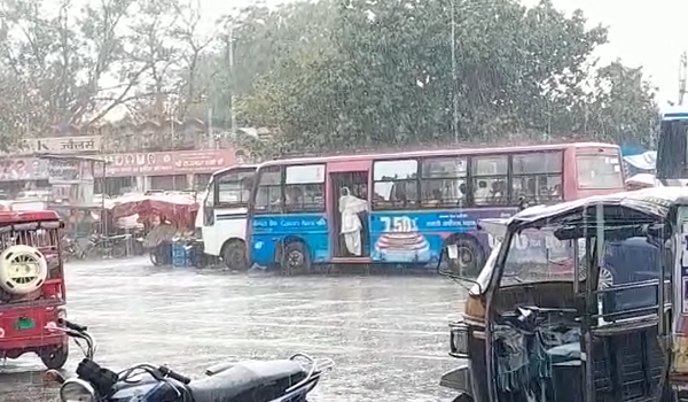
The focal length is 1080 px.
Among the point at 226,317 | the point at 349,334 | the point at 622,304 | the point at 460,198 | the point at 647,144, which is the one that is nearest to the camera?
the point at 622,304

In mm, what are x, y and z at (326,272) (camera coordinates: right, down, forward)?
(-404, 1630, 24469)

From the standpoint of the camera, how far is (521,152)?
71.6ft

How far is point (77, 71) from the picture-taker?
4931 centimetres

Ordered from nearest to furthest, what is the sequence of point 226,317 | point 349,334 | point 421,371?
point 421,371
point 349,334
point 226,317

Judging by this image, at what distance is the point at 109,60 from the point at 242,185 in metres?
26.7

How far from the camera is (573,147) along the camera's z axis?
2116 centimetres

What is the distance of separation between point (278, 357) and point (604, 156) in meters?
12.3

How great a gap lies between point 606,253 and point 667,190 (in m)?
0.55

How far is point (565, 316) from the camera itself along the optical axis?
6.00m

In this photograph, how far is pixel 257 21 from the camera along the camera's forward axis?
49156mm

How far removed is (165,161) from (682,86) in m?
20.7

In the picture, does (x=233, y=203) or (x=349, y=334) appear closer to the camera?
(x=349, y=334)

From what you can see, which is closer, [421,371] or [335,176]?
[421,371]

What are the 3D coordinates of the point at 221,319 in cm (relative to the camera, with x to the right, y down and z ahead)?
(-170, 166, 1501)

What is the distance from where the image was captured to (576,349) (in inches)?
234

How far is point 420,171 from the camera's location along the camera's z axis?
2308cm

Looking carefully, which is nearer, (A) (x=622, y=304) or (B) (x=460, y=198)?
(A) (x=622, y=304)

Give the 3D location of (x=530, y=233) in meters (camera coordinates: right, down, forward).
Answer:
(1.05, 0.18, 6.08)

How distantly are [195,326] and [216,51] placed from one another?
38.6 meters

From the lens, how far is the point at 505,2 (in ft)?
99.7

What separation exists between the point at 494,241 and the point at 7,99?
36.4 m

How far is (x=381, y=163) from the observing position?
77.5 feet
